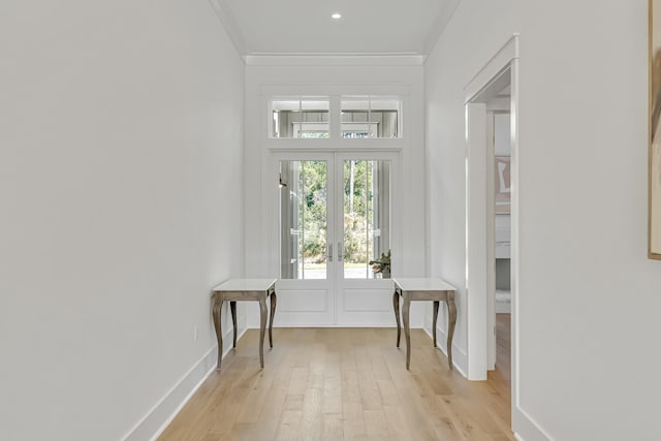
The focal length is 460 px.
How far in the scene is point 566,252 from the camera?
213cm

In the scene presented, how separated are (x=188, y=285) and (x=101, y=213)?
4.46ft

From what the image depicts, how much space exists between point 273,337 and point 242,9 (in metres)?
3.32

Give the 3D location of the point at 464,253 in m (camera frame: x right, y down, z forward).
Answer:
(1.10, 0.27, 3.82)

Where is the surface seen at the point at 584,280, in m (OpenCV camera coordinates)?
(1.09, 0.26, 1.99)

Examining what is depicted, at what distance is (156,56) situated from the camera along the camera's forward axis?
2717 millimetres

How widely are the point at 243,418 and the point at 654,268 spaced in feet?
7.79

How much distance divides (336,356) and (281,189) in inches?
85.8

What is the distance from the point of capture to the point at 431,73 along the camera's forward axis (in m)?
5.09

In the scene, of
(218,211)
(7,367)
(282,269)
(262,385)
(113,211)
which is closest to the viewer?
(7,367)

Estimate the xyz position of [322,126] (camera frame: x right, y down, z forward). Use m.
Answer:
(-0.09, -1.13, 5.56)

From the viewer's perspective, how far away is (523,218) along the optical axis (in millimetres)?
2617

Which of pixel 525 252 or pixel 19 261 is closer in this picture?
pixel 19 261

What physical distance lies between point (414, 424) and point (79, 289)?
6.64ft

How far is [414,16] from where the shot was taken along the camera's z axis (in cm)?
441

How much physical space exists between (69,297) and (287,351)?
2886mm

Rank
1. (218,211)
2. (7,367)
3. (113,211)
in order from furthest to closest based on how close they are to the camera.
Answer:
(218,211) > (113,211) > (7,367)

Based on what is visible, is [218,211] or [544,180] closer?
[544,180]

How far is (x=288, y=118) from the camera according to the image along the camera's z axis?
557 cm

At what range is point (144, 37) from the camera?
8.35 feet

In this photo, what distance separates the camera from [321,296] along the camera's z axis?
556 cm

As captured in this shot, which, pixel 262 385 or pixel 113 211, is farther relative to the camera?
pixel 262 385

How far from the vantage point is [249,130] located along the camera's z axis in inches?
215
